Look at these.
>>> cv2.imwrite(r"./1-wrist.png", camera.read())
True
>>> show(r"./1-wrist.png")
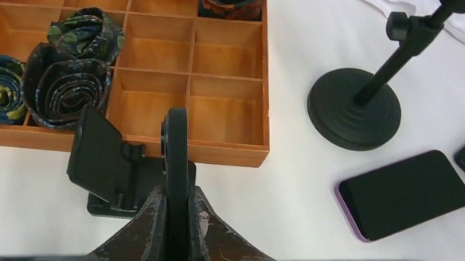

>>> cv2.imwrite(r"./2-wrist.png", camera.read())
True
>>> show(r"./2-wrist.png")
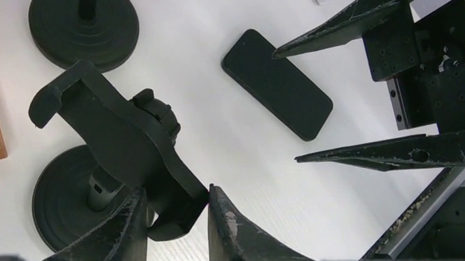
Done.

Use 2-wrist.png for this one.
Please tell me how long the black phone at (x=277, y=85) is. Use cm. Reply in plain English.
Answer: I'd guess 14.6 cm.
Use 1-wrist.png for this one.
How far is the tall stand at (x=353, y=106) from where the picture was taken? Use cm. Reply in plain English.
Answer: Looks like 41.1 cm.
